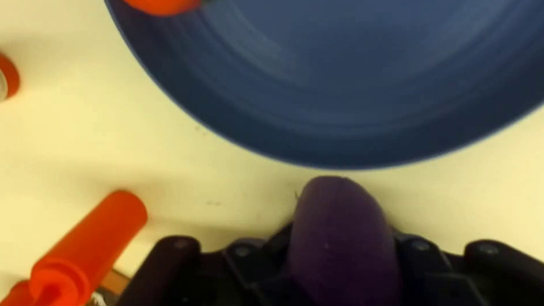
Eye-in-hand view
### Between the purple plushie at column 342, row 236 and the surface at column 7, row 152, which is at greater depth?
I think the surface at column 7, row 152.

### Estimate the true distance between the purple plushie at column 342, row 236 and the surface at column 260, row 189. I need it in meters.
It comes to 0.153 m.

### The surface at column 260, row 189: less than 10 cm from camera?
no

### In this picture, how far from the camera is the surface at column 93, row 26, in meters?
It's roughly 0.257 m from the lens.

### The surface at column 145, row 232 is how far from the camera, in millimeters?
306 mm, roughly.

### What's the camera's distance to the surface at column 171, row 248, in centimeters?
Roughly 11.9 cm.

